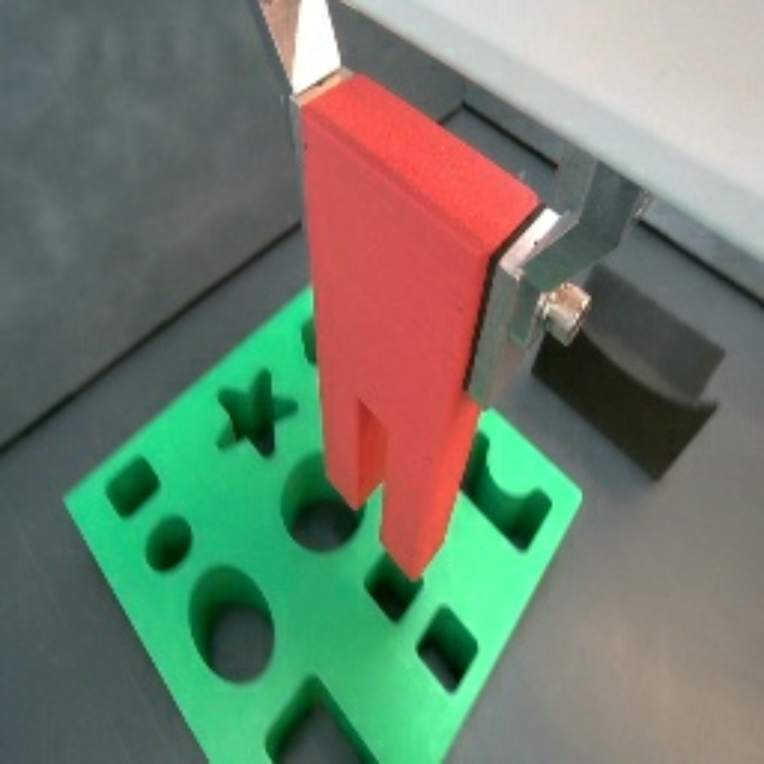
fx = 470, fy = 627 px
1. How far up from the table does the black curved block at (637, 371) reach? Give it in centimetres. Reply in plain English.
In this pose, the height of the black curved block at (637, 371) is 6.2 centimeters.
